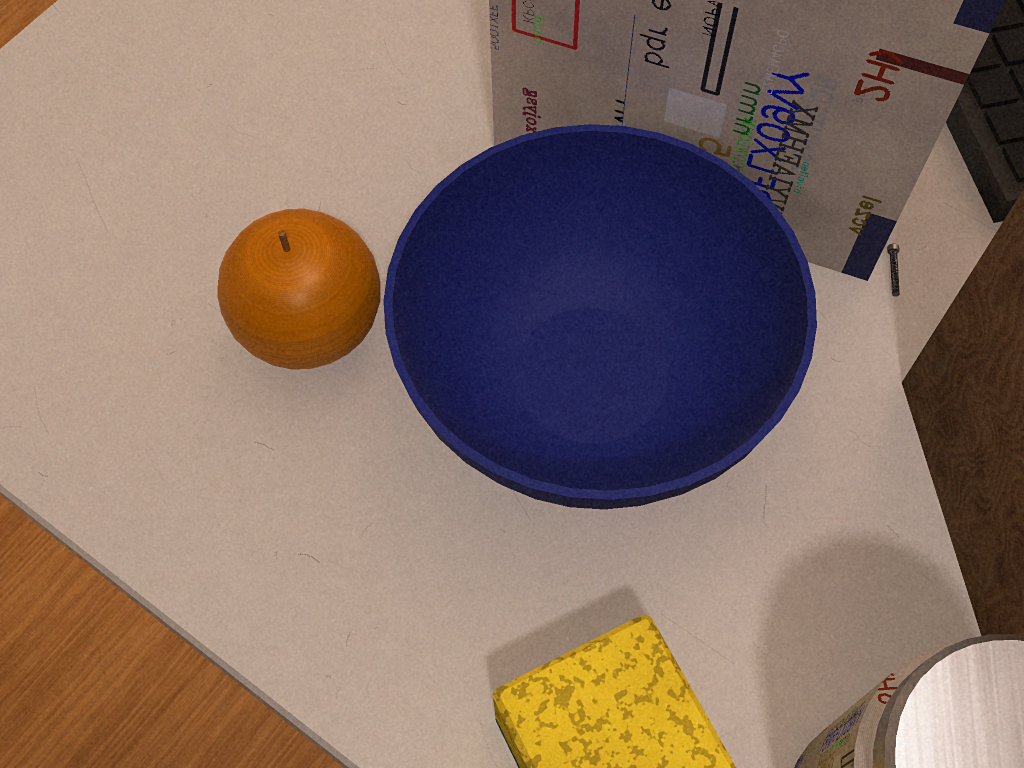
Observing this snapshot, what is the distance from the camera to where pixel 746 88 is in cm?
41.3

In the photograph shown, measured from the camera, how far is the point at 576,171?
1.487 ft

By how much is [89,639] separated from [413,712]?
0.864 m

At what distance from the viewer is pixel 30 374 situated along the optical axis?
0.465 metres

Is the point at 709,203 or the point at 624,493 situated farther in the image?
the point at 709,203

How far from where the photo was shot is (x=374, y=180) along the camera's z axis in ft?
1.654

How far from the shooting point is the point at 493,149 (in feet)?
1.427

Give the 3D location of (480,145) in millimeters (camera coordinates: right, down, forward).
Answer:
(-13, -101, 512)

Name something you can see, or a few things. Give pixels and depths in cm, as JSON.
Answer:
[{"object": "bowl", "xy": [599, 315], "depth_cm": 47.0}]

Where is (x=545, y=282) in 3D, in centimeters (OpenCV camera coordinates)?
(1.3, -4.0, 47.2)

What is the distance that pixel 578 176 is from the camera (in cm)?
45.5

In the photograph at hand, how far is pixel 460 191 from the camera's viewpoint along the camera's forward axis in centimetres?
43.6

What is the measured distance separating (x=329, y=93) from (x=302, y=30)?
0.127ft

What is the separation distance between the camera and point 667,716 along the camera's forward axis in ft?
1.204

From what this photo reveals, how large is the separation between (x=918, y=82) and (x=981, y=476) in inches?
5.14

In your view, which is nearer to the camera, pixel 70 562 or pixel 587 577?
pixel 587 577

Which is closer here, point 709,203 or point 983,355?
point 983,355

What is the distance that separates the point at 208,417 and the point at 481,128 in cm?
17.0
